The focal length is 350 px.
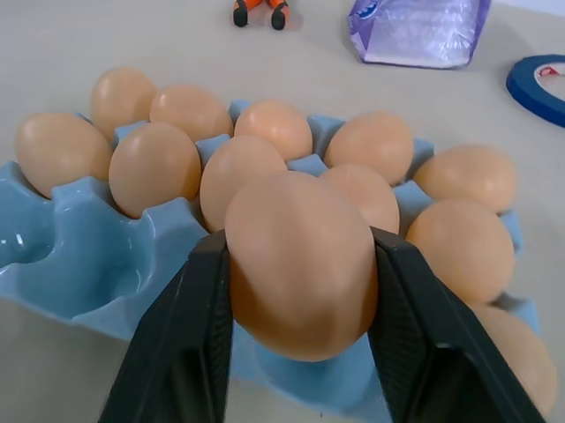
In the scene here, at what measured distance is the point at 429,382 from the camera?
61 millimetres

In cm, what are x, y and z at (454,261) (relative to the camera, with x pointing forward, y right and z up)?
(13.5, 6.9, -2.0)

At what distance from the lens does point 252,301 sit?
7.6 centimetres

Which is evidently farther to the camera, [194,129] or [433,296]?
[194,129]

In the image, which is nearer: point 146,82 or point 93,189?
point 93,189

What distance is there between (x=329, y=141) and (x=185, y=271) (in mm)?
146

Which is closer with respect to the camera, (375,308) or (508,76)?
(375,308)

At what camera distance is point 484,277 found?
0.131 metres

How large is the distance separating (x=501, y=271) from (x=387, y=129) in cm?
8.7

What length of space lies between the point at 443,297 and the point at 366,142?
0.419ft

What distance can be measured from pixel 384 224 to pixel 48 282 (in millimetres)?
134

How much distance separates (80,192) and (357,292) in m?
0.129

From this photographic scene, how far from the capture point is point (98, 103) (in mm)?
196

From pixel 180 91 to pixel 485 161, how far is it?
0.164m

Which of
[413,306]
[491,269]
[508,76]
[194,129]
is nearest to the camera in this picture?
[413,306]

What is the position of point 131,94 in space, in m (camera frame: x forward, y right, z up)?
(0.202, -0.085, 0.068)

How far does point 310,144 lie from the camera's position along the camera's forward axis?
189 mm

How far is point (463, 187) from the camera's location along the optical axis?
161 millimetres

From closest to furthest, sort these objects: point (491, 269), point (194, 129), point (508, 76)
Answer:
point (491, 269)
point (194, 129)
point (508, 76)

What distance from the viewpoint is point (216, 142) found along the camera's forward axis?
174mm

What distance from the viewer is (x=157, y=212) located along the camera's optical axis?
0.146 metres

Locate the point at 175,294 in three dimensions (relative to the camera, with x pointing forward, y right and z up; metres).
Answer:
(0.066, -0.019, -0.016)

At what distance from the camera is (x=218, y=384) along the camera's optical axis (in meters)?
0.064
